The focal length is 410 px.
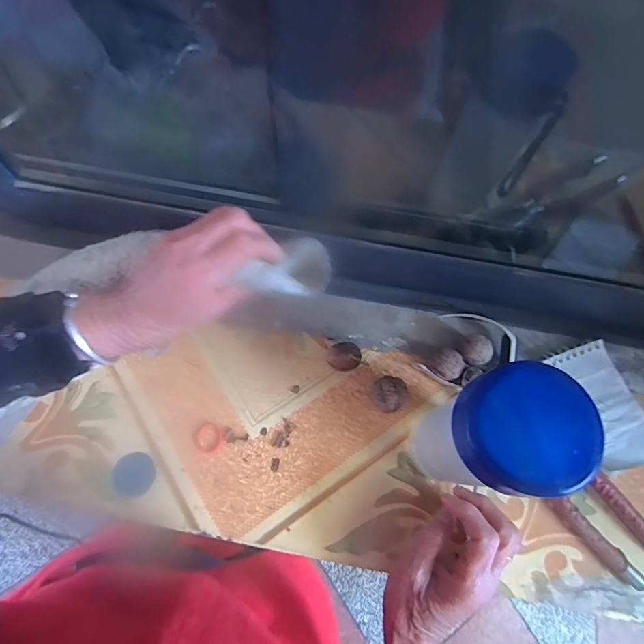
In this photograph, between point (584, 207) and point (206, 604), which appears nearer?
point (206, 604)

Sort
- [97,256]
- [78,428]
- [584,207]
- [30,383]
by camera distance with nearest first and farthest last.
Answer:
[30,383] → [97,256] → [78,428] → [584,207]

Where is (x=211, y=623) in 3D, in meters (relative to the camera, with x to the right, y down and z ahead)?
(-0.071, 0.193, 0.265)

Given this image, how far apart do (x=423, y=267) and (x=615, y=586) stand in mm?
337

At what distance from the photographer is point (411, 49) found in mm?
625

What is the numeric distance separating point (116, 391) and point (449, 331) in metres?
0.355

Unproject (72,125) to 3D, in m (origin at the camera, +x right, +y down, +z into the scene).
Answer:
(-0.320, -0.253, 0.531)

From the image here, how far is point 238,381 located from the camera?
0.420 metres

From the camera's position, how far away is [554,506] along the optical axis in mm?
397

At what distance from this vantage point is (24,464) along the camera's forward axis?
388 mm

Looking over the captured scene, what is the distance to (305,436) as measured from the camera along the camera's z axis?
41.1cm

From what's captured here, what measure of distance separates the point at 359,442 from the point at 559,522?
20.4cm

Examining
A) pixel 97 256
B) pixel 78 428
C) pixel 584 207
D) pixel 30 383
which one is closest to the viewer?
pixel 30 383

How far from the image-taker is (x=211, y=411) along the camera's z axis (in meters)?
0.411

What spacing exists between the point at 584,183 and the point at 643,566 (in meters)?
0.438

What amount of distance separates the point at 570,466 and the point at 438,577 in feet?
0.512

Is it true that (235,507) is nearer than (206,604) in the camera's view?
No

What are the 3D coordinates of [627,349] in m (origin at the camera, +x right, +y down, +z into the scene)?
(0.339, 0.031, 0.457)

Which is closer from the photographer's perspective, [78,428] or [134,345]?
[134,345]

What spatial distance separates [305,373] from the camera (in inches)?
16.82

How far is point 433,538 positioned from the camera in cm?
33.5

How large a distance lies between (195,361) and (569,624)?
5.314 ft

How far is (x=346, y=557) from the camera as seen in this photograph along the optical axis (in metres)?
0.373
